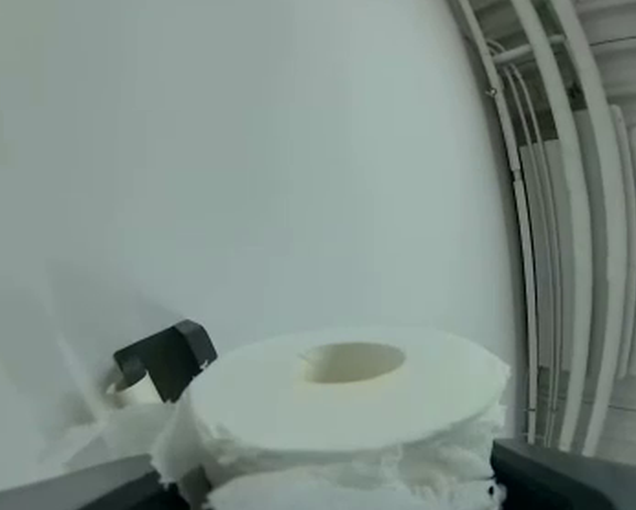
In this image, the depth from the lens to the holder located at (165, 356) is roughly 0.29 m.
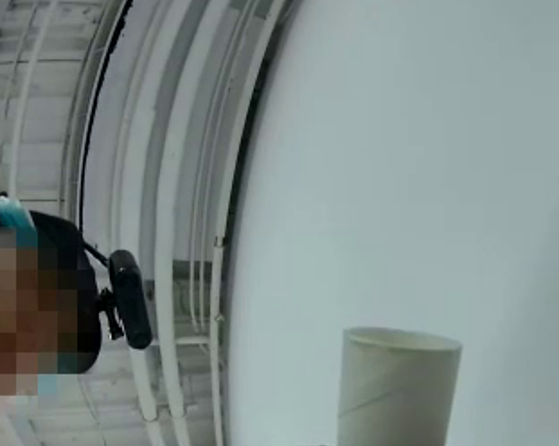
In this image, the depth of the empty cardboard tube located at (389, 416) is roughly 0.07 m.
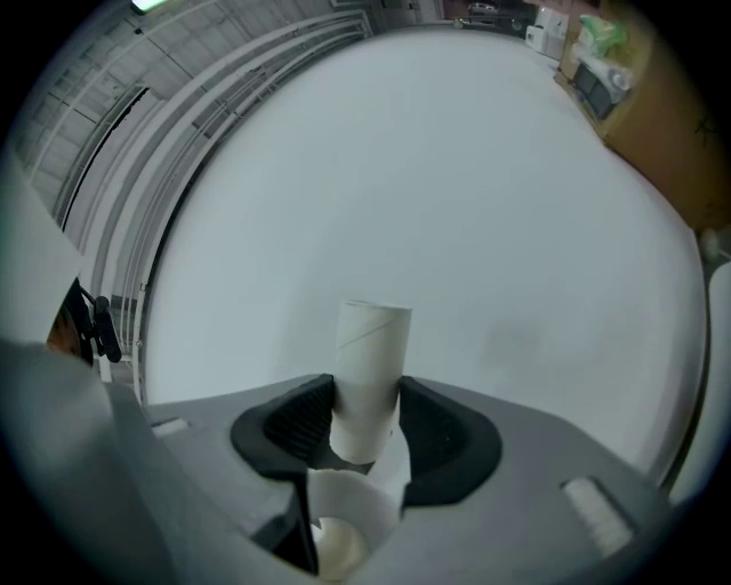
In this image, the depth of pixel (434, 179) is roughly 0.23 m.
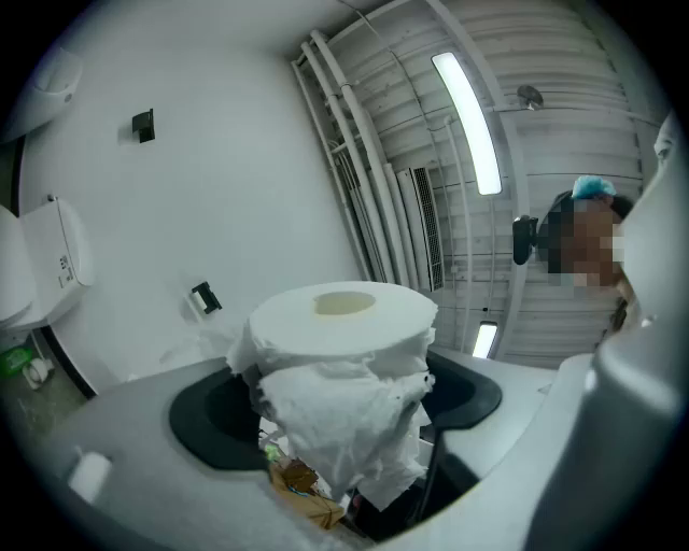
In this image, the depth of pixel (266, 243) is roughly 1.13 m.
